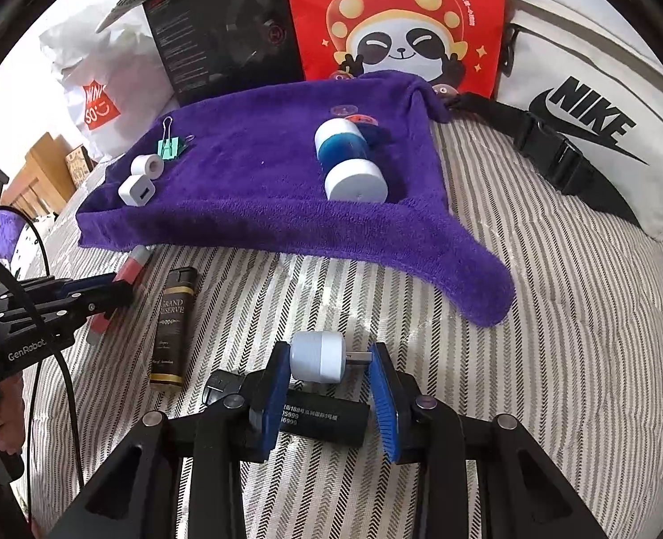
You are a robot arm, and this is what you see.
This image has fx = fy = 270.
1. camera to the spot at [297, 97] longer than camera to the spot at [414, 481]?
Yep
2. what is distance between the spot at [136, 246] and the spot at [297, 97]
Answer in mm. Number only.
224
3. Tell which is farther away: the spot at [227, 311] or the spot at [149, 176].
spot at [149, 176]
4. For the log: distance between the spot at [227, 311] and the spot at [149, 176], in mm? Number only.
203
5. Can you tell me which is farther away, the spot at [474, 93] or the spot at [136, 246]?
spot at [474, 93]
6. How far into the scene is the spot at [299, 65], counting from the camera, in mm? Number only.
269
